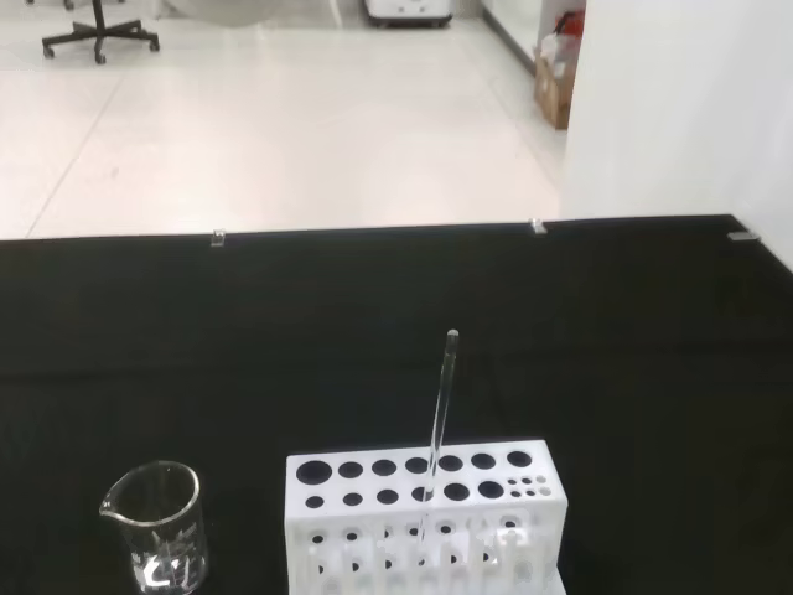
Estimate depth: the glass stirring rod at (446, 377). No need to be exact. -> It's roughly 55 centimetres from the lens.
